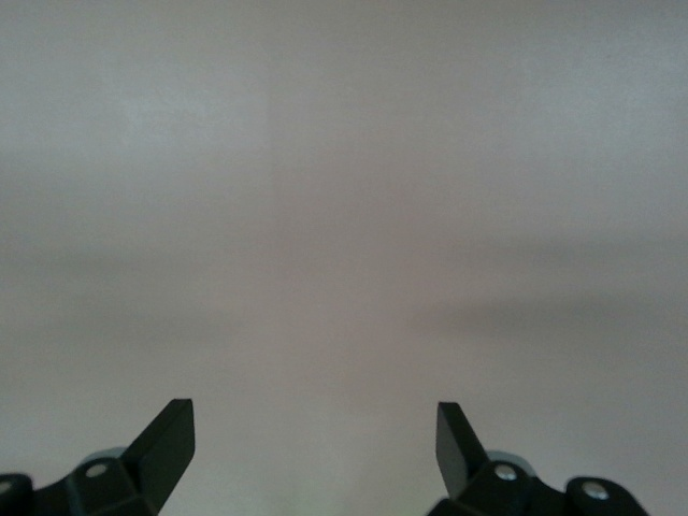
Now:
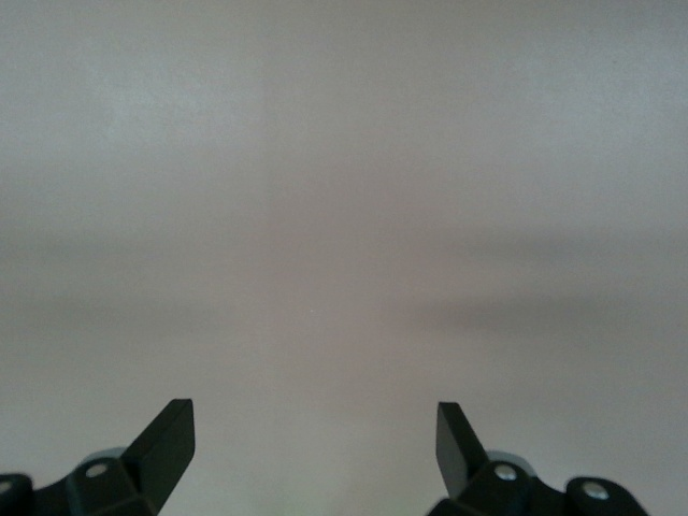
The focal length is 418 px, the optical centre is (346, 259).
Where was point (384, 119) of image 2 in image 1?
[384, 119]
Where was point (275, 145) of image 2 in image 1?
[280, 146]
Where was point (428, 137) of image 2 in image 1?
[427, 134]
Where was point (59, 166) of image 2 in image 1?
[77, 171]
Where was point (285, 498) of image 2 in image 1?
[296, 492]
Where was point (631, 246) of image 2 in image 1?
[633, 237]
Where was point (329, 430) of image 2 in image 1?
[338, 424]
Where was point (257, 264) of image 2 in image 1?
[265, 262]
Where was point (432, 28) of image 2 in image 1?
[429, 29]
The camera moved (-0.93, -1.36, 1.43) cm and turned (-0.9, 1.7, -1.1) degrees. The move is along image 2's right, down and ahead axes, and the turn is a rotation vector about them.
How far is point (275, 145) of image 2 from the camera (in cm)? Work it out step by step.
Same point in image 1: (280, 146)
Lens distortion: small
Corrected for the turn = (280, 146) rotated by (0.9, -1.7, 1.1) degrees = (269, 137)
Parallax in y = 137 - 145 = -8 px, too small to triangulate
Depth ≈ 47.9 cm
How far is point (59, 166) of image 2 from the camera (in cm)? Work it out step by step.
Same point in image 1: (77, 171)
Lens distortion: small
Corrected for the turn = (77, 171) rotated by (0.9, -1.7, 1.1) degrees = (60, 157)
Parallax in y = 157 - 166 = -9 px, too small to triangulate
Depth ≈ 49.1 cm
